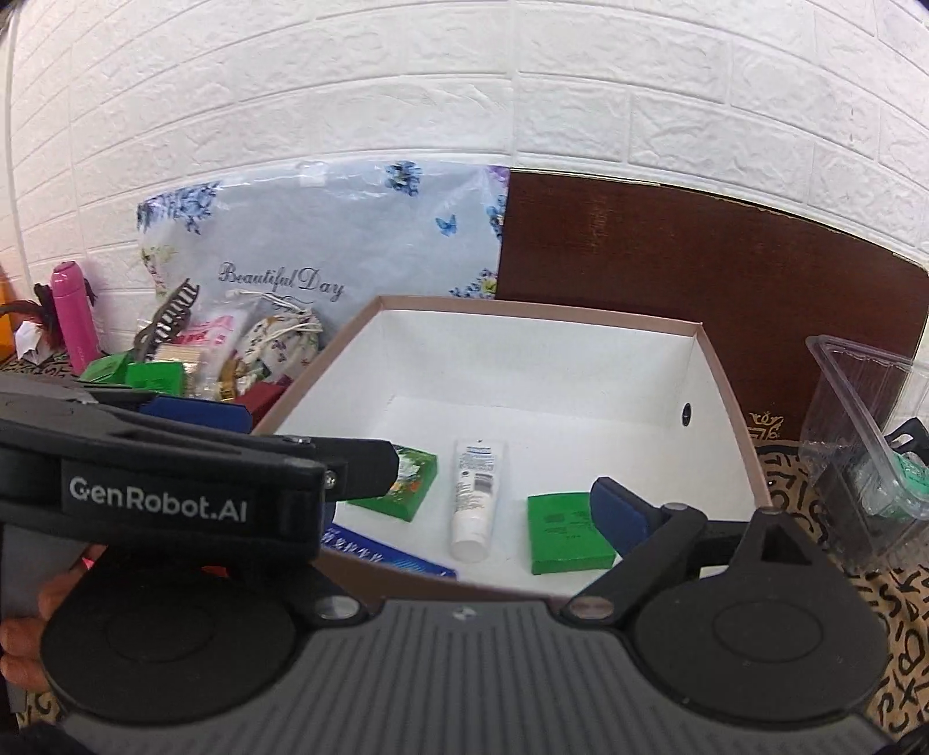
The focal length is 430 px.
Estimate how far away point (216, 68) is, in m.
0.319
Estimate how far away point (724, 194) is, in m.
0.313
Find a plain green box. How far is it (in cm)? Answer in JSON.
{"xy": [565, 539], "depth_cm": 28.0}
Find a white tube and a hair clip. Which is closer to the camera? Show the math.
White tube: pixel (476, 499), depth ≈ 30.7 cm
Hair clip: pixel (168, 320), depth ≈ 37.6 cm
Compare the depths: 30.7 < 37.6
Answer: white tube
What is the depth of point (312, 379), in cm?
29.7
